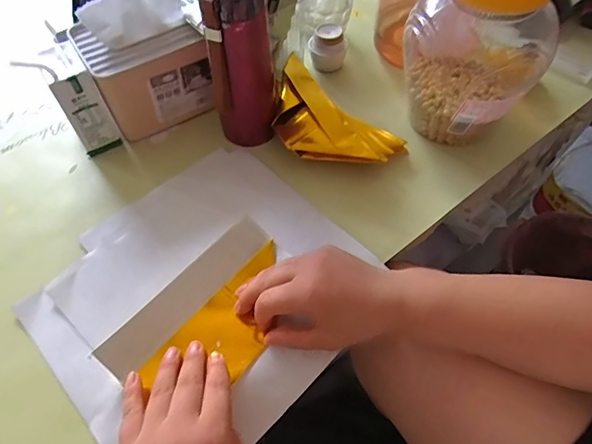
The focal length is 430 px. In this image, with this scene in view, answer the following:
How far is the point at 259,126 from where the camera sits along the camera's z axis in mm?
500

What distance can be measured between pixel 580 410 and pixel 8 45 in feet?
2.697

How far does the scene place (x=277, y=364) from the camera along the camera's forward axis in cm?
38.1

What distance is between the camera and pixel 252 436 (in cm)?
36.3

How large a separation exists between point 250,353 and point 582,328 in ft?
0.871

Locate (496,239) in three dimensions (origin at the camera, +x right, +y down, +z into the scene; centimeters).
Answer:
(38.0, 3.3, 82.0)

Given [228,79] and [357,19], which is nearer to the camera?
[228,79]

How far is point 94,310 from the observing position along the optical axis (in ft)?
1.342

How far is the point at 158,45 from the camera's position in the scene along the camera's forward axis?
1.595ft

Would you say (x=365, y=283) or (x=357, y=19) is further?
(x=357, y=19)

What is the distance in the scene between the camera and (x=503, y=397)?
37.7cm

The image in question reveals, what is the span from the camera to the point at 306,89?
496mm

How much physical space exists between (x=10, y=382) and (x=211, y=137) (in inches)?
12.83

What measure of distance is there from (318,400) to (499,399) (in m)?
0.339

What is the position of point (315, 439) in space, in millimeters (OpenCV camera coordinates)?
(29, 321, 637)

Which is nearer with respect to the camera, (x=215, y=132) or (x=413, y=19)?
(x=413, y=19)

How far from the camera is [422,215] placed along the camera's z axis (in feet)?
1.493

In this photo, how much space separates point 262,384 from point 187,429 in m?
0.090

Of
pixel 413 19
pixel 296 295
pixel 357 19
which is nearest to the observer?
pixel 296 295

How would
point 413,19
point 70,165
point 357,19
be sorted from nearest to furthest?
1. point 413,19
2. point 70,165
3. point 357,19

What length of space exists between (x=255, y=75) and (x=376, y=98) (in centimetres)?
18.9

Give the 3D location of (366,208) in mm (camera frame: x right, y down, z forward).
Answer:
(77, -15, 468)

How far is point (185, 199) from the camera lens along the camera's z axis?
1.556ft
